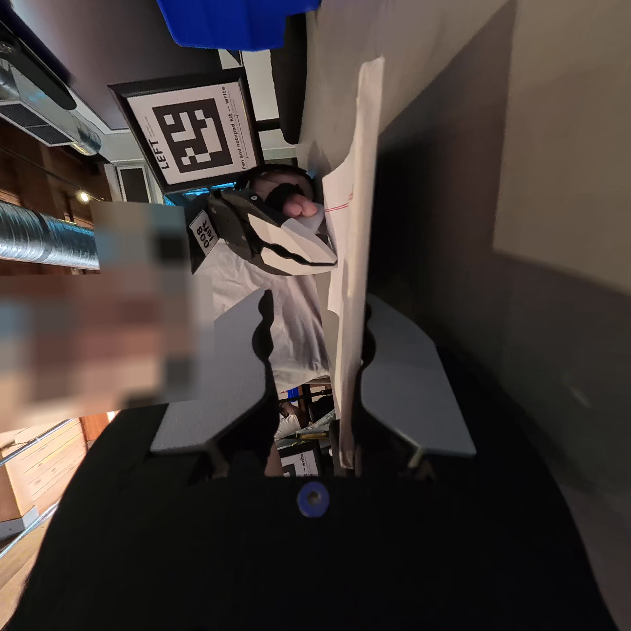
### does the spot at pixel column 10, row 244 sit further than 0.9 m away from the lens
yep

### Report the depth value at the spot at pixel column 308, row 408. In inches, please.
That's 87.4 in.

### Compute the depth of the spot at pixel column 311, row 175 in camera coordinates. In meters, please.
Maybe 0.323 m.

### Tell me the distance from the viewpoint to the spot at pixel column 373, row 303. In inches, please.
The spot at pixel column 373, row 303 sits about 4.5 in away.

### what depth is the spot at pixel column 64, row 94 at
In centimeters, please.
The depth is 158.5 cm.

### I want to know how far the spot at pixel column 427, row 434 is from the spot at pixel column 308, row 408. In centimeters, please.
~228.4 cm

